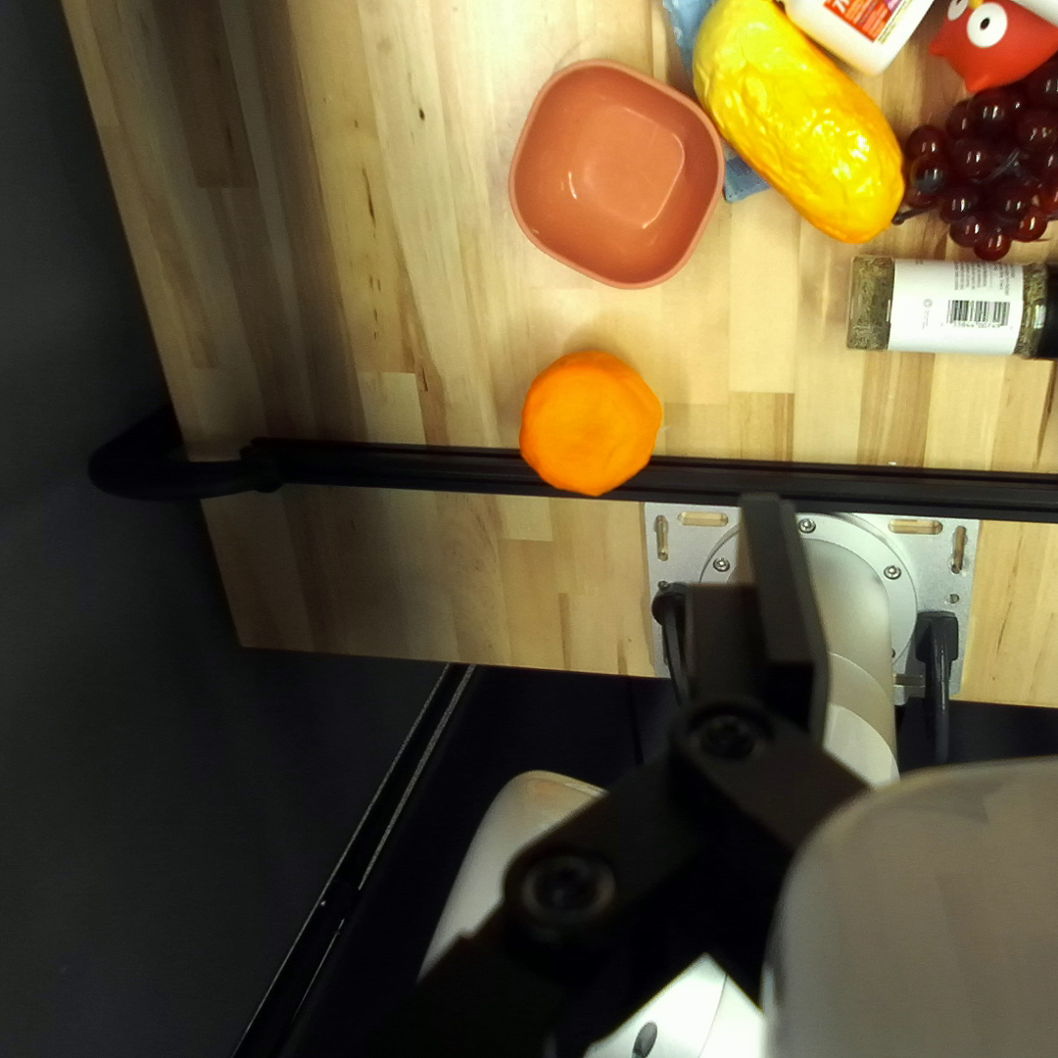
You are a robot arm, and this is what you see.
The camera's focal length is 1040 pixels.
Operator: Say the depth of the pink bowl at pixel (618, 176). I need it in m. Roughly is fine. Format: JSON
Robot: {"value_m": 0.50}
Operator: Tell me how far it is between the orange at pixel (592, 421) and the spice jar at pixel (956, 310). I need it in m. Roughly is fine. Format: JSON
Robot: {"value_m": 0.18}
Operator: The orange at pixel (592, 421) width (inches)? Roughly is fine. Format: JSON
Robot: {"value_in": 3}
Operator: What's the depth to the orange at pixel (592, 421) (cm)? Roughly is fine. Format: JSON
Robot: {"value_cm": 52}
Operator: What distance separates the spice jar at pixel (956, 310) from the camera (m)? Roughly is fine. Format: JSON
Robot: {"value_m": 0.47}
